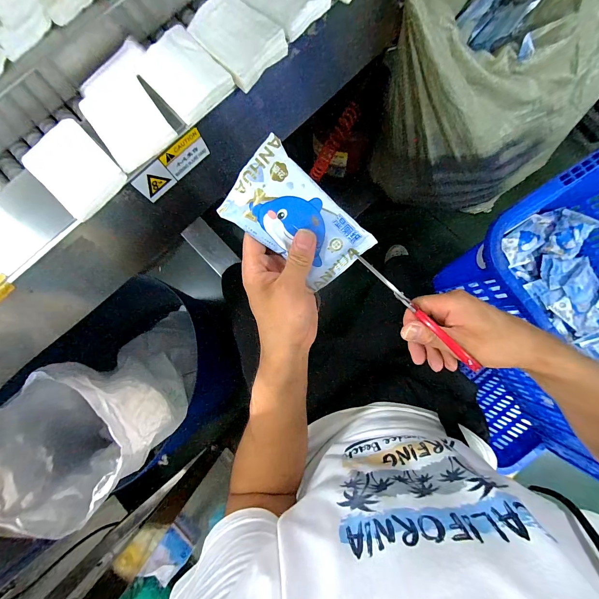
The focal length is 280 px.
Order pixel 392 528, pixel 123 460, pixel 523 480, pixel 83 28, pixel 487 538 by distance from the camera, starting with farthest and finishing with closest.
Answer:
pixel 523 480, pixel 123 460, pixel 83 28, pixel 392 528, pixel 487 538

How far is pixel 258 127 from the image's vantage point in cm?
40.6

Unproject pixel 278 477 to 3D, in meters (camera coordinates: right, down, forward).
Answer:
(-0.025, 0.213, 0.336)

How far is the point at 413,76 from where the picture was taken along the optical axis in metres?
0.512

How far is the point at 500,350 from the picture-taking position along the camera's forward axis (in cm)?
28.8

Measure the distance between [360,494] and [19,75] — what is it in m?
0.652

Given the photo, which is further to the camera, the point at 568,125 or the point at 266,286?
the point at 568,125

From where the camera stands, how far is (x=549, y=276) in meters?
0.784

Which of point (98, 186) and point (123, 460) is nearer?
point (98, 186)

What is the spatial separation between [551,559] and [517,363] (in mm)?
158

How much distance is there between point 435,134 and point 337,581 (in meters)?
0.743

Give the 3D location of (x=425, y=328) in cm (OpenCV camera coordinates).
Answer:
(13.3, 3.0, 29.5)

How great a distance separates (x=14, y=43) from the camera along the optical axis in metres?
0.338

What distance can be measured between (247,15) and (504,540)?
547 mm

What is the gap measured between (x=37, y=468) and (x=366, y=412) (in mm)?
816

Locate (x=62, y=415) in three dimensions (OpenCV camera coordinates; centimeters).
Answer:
(-63.0, 30.8, 74.3)

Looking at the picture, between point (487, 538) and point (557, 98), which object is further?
point (557, 98)

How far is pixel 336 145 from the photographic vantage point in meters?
0.978

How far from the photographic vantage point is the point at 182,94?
1.045 ft

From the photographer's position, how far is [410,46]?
45.9 centimetres

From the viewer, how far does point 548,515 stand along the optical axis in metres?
0.222

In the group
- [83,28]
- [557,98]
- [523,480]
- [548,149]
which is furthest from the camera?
[523,480]

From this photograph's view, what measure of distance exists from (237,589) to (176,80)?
48.8 centimetres
